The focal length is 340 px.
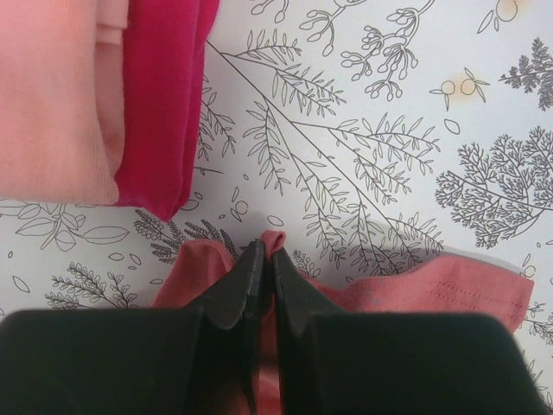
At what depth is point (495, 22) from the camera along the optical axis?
5.53 inches

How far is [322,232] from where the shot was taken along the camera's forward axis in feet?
0.516

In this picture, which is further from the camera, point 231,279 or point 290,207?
point 290,207

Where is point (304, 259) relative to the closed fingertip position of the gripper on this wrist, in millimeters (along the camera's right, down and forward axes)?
(18, 5, 11)

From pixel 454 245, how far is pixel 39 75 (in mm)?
173

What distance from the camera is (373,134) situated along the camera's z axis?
0.487 ft

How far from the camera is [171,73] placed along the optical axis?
4.45 inches

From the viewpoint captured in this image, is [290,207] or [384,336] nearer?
[384,336]

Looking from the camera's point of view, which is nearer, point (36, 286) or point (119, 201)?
point (119, 201)

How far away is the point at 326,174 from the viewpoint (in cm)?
15.2

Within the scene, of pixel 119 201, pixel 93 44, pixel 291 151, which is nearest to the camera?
pixel 93 44

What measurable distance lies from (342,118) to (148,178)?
0.084m

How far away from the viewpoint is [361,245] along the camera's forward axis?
160 mm

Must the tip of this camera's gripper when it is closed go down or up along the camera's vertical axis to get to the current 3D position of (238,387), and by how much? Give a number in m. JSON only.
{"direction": "down", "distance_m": 0.020}

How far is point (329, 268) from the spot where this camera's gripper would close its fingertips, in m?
0.034

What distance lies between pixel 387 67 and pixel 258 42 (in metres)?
0.055

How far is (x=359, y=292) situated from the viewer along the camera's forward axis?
154 mm

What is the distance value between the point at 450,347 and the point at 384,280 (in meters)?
0.128

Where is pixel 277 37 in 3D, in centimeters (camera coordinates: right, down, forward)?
(0.3, -7.1, 13.8)

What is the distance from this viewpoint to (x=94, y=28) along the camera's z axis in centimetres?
8.3

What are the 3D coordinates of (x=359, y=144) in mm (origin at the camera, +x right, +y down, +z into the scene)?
(39, -29, 149)

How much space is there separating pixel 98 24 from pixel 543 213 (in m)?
0.197

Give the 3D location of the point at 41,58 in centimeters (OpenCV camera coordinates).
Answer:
(-5.6, -3.7, 8.2)

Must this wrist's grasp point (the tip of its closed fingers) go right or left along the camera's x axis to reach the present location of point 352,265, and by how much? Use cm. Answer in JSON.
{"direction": "right", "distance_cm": 4.1}

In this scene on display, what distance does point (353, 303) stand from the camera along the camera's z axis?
0.155 metres

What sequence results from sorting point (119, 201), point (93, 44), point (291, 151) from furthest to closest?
point (291, 151)
point (119, 201)
point (93, 44)
